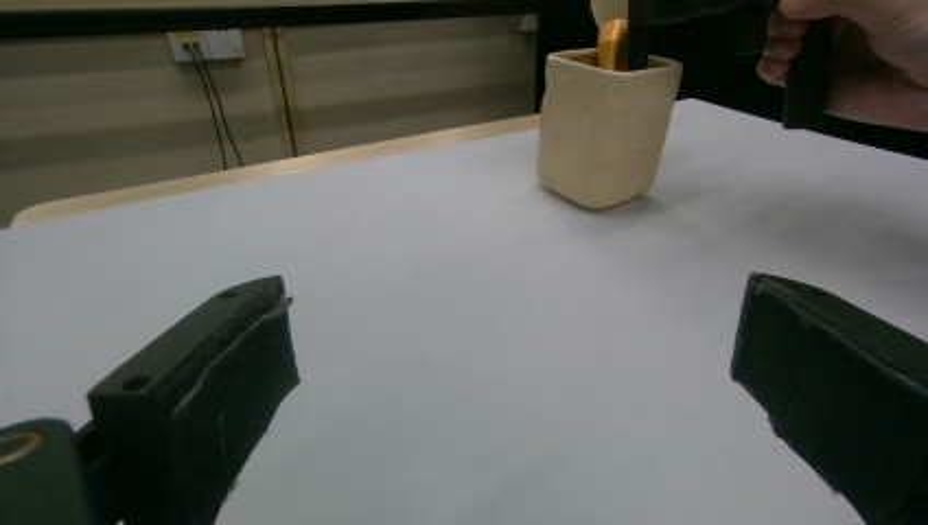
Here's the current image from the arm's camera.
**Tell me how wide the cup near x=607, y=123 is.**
9.9 cm.

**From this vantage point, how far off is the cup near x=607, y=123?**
33.8 cm.

